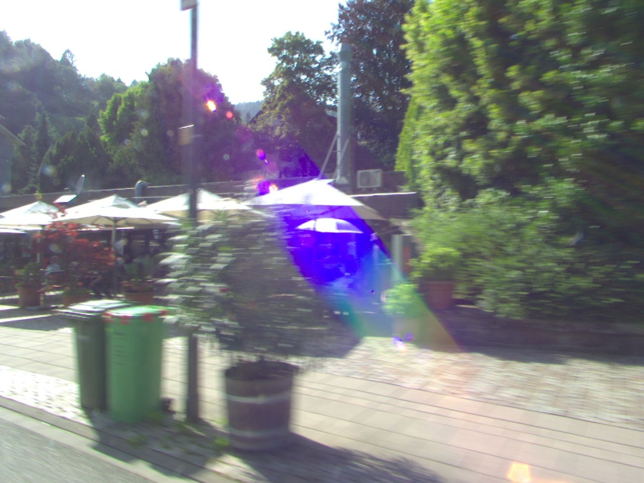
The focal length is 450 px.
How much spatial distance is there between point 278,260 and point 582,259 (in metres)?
5.25

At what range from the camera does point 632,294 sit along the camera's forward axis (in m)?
6.10

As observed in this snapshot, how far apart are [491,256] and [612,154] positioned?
7.35 feet

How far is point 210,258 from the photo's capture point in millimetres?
3560

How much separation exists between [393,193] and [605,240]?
26.0ft

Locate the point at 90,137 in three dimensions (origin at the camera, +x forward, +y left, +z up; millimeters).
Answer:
(40579, 20645, 8936)

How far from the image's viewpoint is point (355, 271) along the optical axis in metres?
9.83

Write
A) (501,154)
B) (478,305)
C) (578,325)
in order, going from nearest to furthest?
1. (578,325)
2. (478,305)
3. (501,154)

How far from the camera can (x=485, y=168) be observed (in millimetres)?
8299

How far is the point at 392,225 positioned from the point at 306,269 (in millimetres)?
11213

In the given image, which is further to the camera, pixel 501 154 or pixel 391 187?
pixel 391 187

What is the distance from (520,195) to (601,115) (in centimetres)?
186

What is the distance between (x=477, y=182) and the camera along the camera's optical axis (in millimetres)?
9994

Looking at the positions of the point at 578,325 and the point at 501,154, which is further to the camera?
the point at 501,154

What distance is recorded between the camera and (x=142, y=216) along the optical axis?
31.9 feet

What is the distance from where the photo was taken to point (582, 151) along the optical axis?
651cm

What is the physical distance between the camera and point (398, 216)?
13992 mm

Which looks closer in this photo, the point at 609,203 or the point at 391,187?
the point at 609,203

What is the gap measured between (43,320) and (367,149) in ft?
114

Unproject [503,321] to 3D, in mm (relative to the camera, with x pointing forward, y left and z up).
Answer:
(6454, -2594, -1092)

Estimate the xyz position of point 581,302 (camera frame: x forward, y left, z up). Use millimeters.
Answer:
(6147, -3548, -798)

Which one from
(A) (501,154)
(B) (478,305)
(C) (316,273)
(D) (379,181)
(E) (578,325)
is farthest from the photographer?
(D) (379,181)

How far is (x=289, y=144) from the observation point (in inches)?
1627
